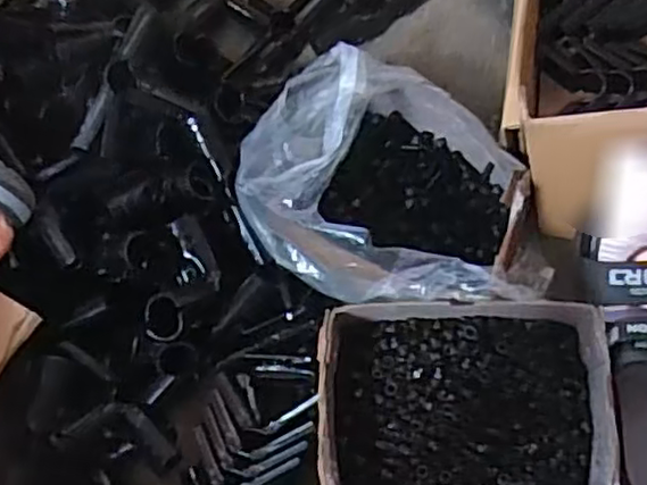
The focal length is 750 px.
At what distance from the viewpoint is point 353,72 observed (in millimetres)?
593

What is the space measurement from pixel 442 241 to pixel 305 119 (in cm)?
15.9

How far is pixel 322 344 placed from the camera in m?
0.557

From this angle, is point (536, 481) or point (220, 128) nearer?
point (536, 481)

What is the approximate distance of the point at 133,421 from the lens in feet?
1.919

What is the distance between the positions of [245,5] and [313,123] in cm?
22.5

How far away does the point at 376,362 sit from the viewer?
59.0 centimetres

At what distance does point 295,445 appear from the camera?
1.880 feet

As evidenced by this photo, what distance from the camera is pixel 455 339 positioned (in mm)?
584

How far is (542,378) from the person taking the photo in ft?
1.884

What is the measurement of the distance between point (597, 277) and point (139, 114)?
380 millimetres

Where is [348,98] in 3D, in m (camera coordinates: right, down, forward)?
(0.021, -0.112, 0.586)

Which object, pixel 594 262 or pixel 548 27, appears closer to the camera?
pixel 594 262

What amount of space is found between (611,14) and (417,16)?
19.8cm

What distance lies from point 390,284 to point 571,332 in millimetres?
165

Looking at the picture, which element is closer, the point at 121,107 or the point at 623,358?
the point at 623,358

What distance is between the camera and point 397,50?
0.753 meters

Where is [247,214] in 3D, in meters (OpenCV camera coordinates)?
(-0.058, -0.022, 0.594)

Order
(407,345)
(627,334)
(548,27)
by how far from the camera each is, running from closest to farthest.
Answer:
(627,334)
(407,345)
(548,27)

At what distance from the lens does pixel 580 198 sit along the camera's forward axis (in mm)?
583

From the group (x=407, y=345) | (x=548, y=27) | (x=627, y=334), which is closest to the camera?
(x=627, y=334)

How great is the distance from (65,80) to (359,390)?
33.8 centimetres

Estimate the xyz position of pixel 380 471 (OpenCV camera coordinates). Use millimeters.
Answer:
(44, 173, 565)
